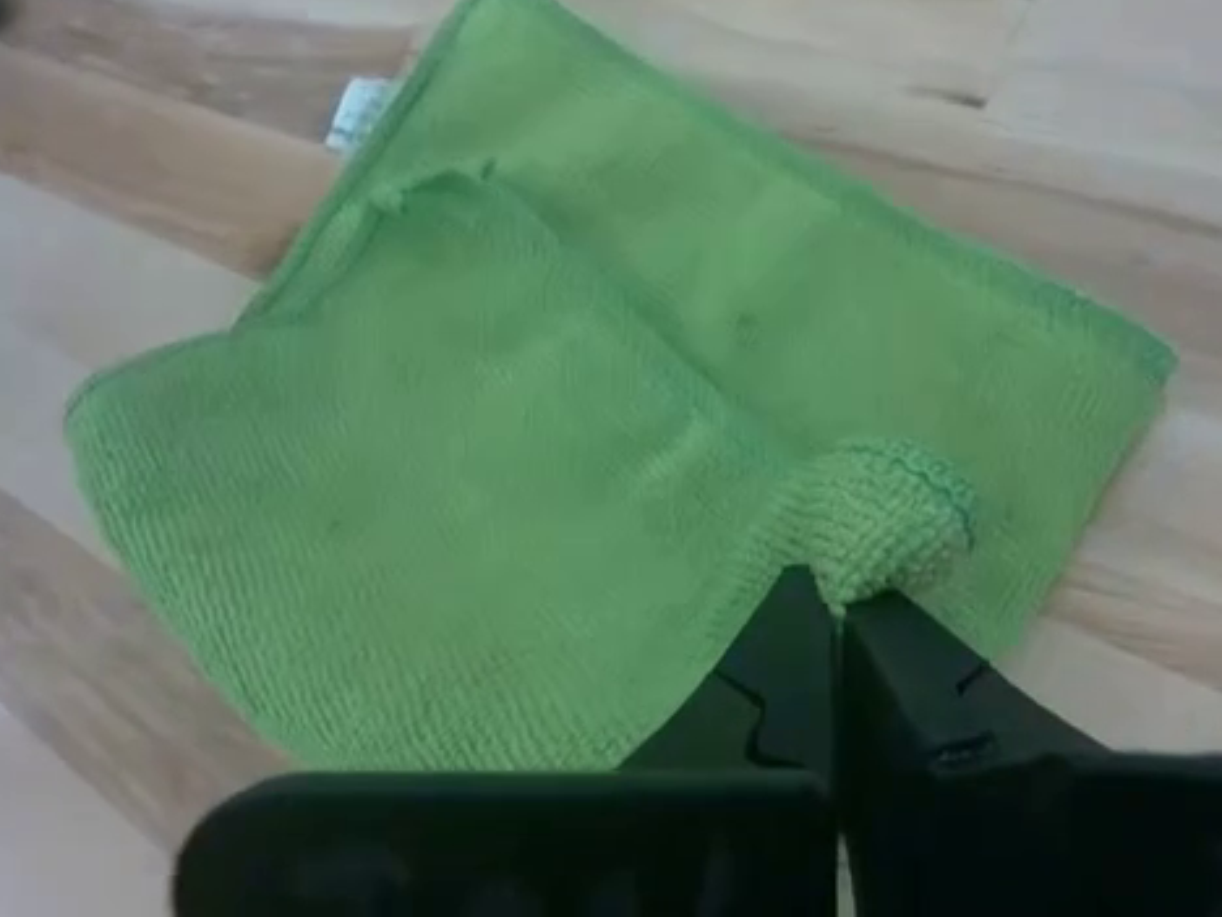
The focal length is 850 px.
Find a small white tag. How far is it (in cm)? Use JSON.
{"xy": [369, 92], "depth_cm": 24.1}
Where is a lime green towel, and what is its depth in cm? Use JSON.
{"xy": [612, 372], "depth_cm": 18.3}
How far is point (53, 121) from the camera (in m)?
0.292
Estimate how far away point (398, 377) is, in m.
0.200
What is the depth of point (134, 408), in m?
0.198
